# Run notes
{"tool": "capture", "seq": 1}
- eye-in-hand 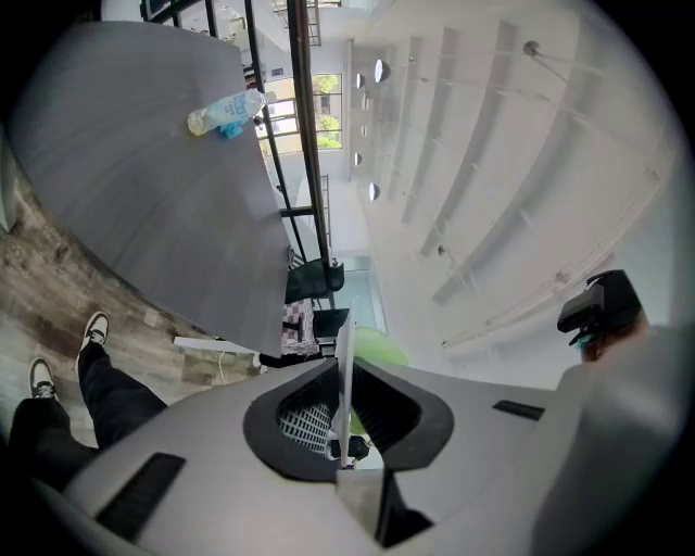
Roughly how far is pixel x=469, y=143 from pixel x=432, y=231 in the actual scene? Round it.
2.3m
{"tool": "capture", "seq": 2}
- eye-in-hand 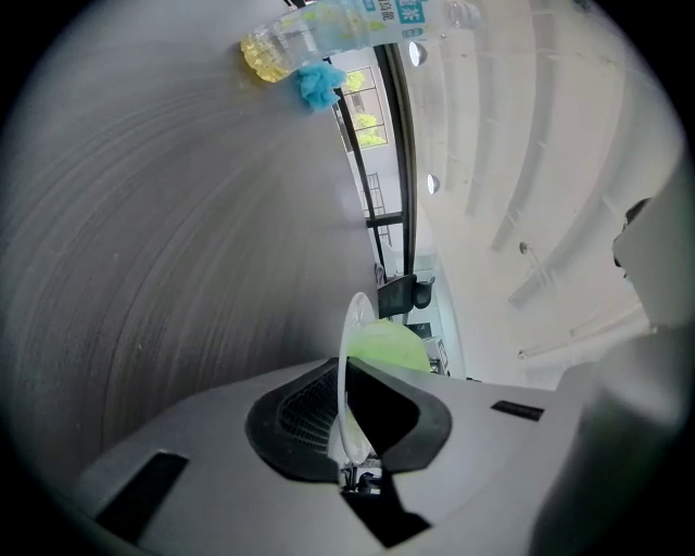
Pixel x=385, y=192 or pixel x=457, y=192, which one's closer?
Pixel x=457, y=192
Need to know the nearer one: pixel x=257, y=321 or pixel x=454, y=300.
Pixel x=257, y=321
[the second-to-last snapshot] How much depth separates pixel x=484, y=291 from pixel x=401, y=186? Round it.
2.6m
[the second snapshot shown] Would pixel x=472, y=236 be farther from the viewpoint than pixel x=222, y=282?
Yep
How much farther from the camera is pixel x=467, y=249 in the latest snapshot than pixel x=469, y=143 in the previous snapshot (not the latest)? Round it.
1.8m
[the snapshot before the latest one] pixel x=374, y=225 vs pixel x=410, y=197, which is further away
Pixel x=374, y=225
